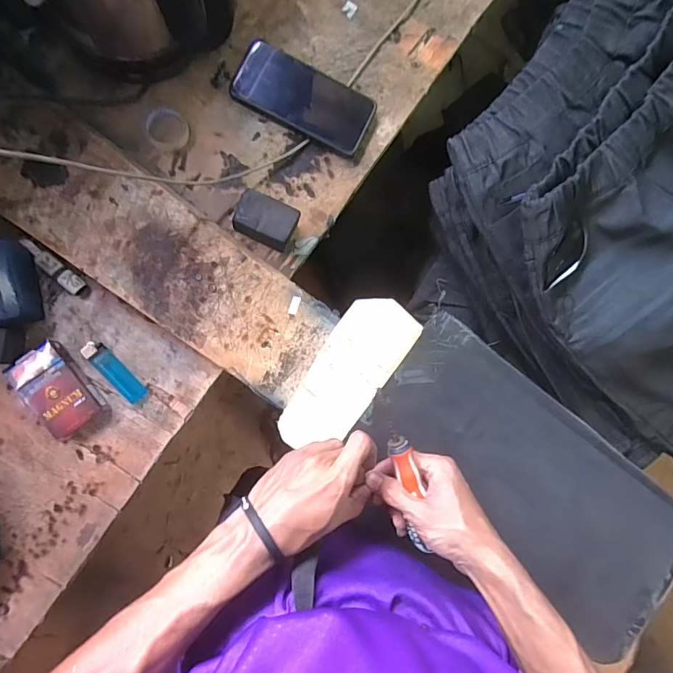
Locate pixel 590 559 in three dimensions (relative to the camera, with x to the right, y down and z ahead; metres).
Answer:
(0.305, 0.268, 0.506)

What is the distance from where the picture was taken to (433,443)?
47.8cm

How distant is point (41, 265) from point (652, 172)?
0.714 m

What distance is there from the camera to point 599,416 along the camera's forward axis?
667 millimetres

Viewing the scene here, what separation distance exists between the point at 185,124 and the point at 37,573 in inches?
20.52

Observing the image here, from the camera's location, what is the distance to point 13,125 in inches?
17.89

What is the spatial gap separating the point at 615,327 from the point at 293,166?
0.451m

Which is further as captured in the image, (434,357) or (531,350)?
(531,350)

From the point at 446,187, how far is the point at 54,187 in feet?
1.539

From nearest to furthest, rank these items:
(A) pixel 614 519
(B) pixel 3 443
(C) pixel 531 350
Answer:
(B) pixel 3 443 < (A) pixel 614 519 < (C) pixel 531 350

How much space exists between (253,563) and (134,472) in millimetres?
206

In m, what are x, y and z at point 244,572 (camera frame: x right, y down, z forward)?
(-0.073, 0.188, 0.335)

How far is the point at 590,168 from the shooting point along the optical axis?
49.9 cm

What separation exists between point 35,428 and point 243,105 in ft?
1.420

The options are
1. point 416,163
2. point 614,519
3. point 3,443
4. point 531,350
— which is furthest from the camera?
point 416,163

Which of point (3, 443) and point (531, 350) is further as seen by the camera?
point (531, 350)

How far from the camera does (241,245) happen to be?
0.496 metres

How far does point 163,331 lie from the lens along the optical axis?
1.578 feet

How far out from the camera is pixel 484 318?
0.688 meters

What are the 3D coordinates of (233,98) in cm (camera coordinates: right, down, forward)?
(-12.0, -27.7, 51.3)

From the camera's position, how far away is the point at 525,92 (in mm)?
518

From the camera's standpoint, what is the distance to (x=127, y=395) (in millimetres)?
475
